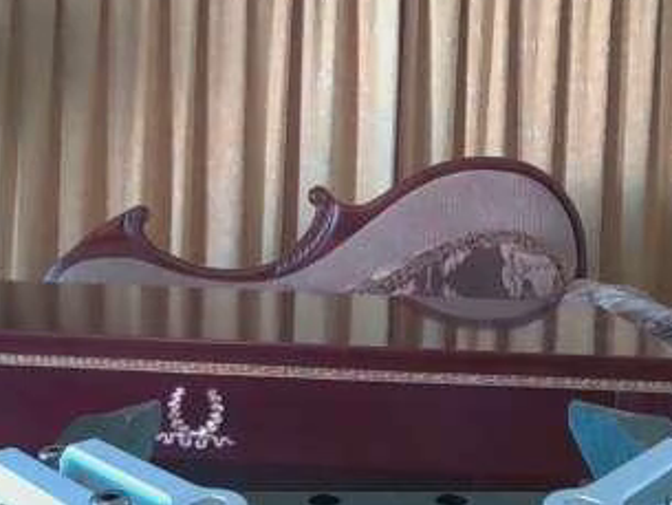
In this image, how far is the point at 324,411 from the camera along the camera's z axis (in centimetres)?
105.1

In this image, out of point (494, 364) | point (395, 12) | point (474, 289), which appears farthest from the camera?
point (395, 12)

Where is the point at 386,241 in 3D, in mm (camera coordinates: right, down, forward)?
(152, -35, 2594)

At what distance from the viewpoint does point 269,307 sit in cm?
127.0

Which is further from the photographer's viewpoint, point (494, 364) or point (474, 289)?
point (474, 289)

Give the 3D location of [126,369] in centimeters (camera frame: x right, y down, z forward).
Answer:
(-25.5, 14.2, 105.6)

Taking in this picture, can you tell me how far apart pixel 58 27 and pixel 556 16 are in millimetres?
1840

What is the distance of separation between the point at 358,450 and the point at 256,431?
0.125 m

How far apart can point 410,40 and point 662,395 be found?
2326 millimetres

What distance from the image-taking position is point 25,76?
124.88 inches

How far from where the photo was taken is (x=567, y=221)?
2.614 meters

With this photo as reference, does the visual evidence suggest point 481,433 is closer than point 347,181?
Yes

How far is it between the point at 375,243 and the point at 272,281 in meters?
0.335

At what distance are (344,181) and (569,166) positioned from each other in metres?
0.826

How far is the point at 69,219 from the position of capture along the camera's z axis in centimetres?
322.2

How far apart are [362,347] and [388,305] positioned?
0.285 meters

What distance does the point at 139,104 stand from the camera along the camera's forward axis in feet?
10.399

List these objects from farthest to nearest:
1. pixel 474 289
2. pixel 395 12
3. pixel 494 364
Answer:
pixel 395 12 > pixel 474 289 > pixel 494 364

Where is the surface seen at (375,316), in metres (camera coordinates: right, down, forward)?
(0.057, 0.091, 1.245)

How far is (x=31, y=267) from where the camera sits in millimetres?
3212

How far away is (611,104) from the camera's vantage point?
3192mm

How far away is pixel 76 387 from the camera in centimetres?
106.1

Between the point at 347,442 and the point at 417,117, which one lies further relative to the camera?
the point at 417,117
